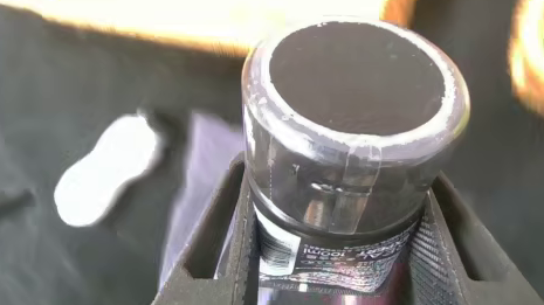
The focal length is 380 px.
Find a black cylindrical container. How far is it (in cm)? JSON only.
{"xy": [357, 105], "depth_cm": 7.8}
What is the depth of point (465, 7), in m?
0.233
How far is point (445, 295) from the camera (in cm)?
8.3
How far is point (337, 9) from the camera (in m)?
0.259
